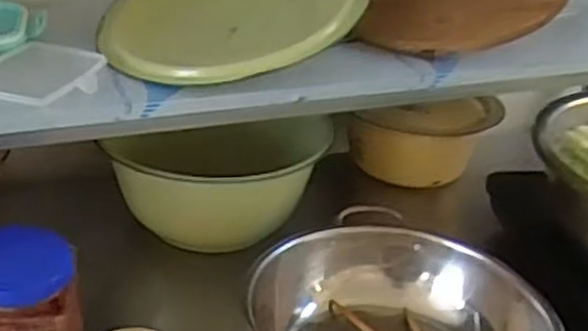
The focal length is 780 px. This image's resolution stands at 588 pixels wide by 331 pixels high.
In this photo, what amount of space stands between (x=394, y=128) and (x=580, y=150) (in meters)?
0.27

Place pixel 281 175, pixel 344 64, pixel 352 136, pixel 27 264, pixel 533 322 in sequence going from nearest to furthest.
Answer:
pixel 27 264, pixel 533 322, pixel 344 64, pixel 281 175, pixel 352 136

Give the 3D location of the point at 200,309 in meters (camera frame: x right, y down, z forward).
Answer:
(-0.119, 0.183, 0.978)

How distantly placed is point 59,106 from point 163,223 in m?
0.29

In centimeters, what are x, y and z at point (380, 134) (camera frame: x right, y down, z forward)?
(12.4, -4.4, 116.0)

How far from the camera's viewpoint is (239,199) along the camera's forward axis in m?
0.98

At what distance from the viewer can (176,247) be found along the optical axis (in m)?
1.01

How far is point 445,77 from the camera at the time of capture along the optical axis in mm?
903

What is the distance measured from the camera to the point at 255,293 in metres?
0.81

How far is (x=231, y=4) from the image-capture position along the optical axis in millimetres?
923

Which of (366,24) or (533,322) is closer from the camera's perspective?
(533,322)

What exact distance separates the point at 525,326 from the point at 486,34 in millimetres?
324

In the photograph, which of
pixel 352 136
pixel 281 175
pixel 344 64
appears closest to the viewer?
pixel 344 64

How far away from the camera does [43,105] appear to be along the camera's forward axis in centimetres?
72.4

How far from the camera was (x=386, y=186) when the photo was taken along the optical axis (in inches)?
46.92

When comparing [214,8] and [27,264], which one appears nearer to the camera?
[27,264]

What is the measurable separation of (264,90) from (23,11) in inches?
12.19

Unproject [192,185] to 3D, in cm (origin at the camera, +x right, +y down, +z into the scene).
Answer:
(-12.8, 2.5, 96.7)

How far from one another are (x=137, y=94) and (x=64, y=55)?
10.5cm

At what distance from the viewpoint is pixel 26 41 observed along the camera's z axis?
86.2 centimetres

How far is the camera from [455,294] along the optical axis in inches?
33.60

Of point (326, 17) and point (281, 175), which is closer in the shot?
point (326, 17)

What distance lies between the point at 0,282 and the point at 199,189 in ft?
1.14
